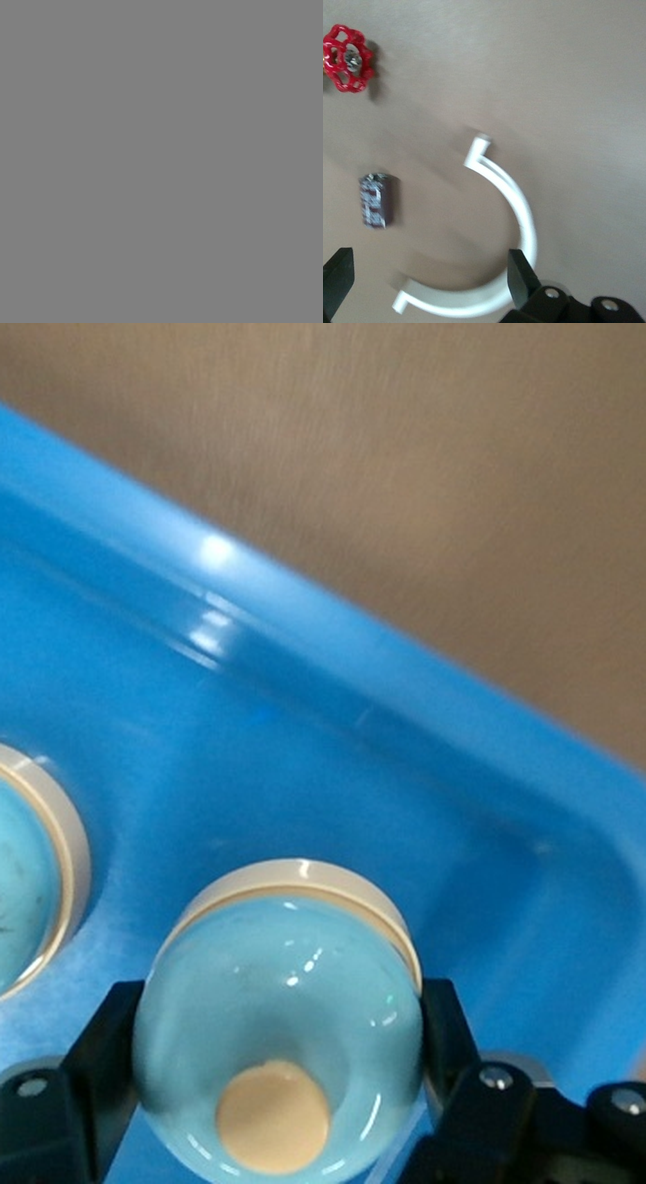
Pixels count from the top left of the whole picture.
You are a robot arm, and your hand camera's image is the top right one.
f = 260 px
Q1. What's the real length of the dark cylindrical capacitor at (375, 200), longest dimension in cm? A rough figure will do.
A1. About 5 cm.

Q2. Does the dark cylindrical capacitor at (375, 200) measure less than 5.1 cm from side to side? Yes or no?
A2. Yes

Q3. depth check: the dark cylindrical capacitor at (375, 200) vs the red handwheel at (331, 61), which is farther
A3. The dark cylindrical capacitor lies farther out.

Q4. I'd like to know the distance between the dark cylindrical capacitor at (375, 200) and the white curved clip at (516, 208). Use cm. A rough figure will do.
A4. Approximately 12 cm.

Q5. what is distance of the white curved clip at (516, 208) to the camera
Use cm. A rough figure will do.
A5. Around 21 cm.

